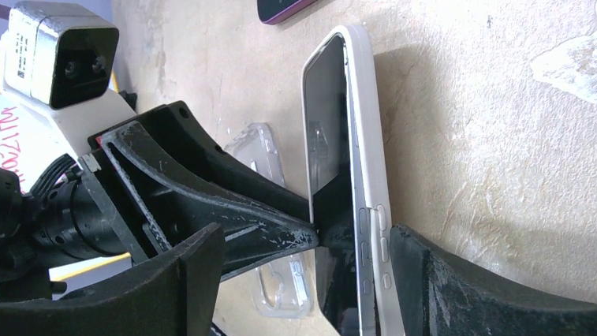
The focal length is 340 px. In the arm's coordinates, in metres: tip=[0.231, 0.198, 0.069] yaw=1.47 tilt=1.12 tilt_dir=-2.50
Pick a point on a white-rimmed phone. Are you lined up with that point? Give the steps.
White-rimmed phone: pixel (348, 195)
Spot straight below the gripper: (343, 222)
Gap right in the image ≈ 0.003 m
Gap up in the image ≈ 0.013 m
Image right, in the arm's axes = (cos(yaw), sin(yaw)) = (cos(1.47), sin(1.47)) = (0.101, 0.995)
Image up, in the arm's axes = (-sin(yaw), cos(yaw)) = (-0.995, 0.101)
Move = gap right · image right + gap up · image up = 0.003 · (0.101, 0.995) + 0.013 · (-0.995, 0.101) = (-0.013, 0.004) m
New position = tip + move = (0.231, 0.198) + (-0.013, 0.004) = (0.218, 0.202) m
Distance to move = √((-0.013)² + 0.004²) = 0.014 m
Lined up (within 0.02 m)? 0.014 < 0.02, so yes
